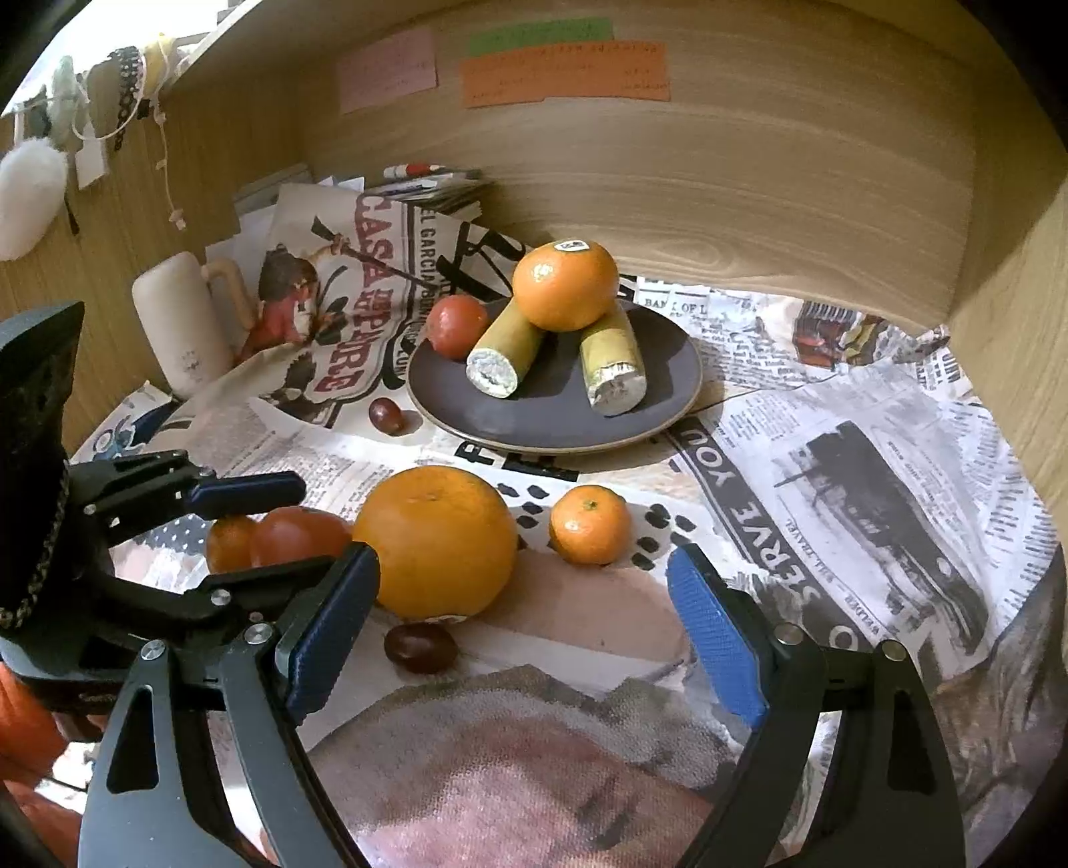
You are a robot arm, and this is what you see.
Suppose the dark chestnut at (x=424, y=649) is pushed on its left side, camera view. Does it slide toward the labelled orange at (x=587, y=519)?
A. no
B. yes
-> B.
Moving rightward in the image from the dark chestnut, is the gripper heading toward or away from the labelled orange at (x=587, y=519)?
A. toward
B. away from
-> A.
